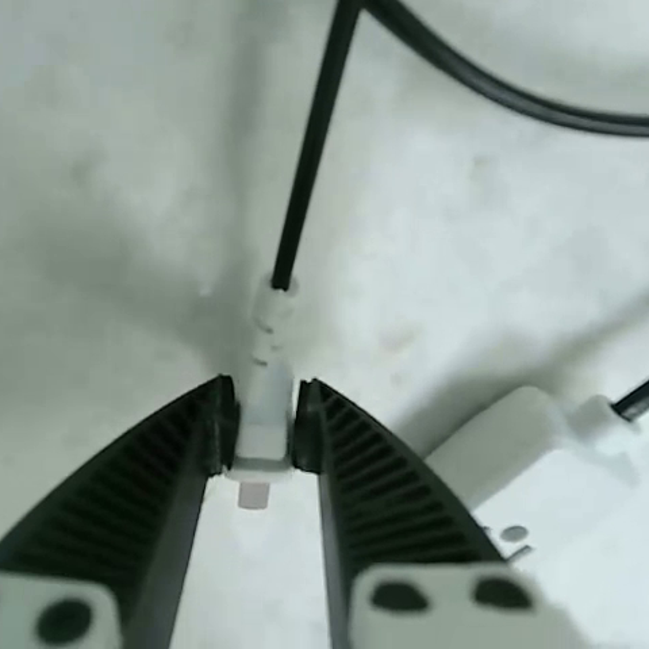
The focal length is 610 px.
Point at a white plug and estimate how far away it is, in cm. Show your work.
Position in the image: (537, 469)
Opposite edges: (496, 402), (595, 520)
Span in the image = √((595 − 496)² + (520 − 402)²) = 154 px
True span ≈ 3.1 cm
Distance = focal length × true span / span in the image = 610 × 3.1 / 154 = 12.3 cm
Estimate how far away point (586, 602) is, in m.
0.181
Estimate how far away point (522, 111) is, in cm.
9.1
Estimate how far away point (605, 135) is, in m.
0.093
